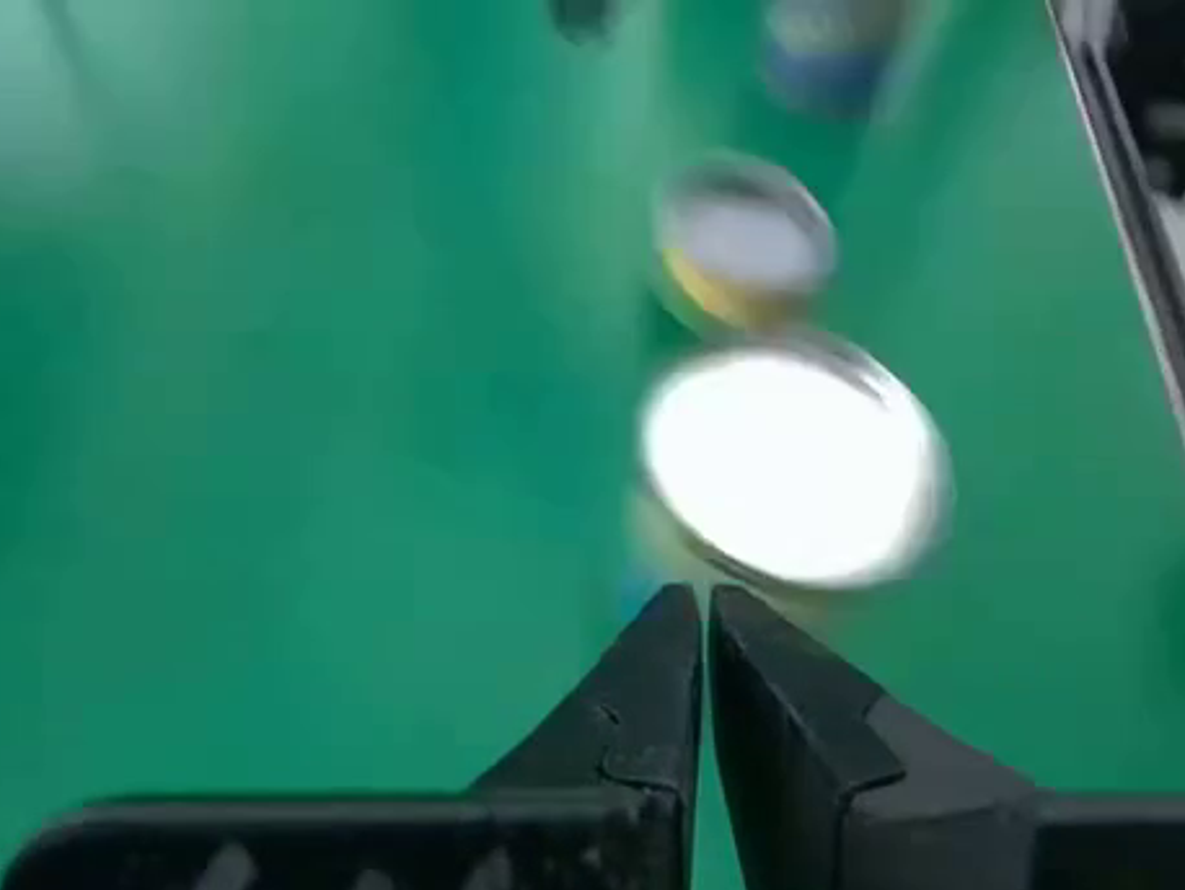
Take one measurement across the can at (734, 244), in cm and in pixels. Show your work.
True span ≈ 6.6 cm
Endpoints: (658, 244), (837, 244)
Apparent span = 837 - 658 = 179 px
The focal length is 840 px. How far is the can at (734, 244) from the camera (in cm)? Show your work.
Distance from the camera = focal length · true span / apparent span = 840 · 6.6 / 179 = 31.0 cm
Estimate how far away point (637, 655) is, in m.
0.082
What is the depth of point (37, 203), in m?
0.322
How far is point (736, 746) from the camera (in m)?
0.087
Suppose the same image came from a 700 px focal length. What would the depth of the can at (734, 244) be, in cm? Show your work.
Distance from the camera = focal length · true span / apparent span = 700 · 6.6 / 179 = 25.8 cm
